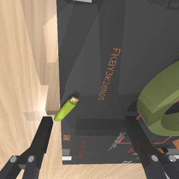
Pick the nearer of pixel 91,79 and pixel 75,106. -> Pixel 91,79
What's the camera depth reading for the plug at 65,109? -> Roughly 10.9 centimetres
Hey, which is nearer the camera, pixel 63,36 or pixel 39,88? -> Pixel 63,36
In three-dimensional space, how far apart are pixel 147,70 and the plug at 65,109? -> Roughly 9.1 centimetres
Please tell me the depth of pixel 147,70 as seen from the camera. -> Roughly 9.8 centimetres
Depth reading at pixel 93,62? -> Roughly 8.6 centimetres
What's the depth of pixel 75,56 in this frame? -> Roughly 8.1 centimetres
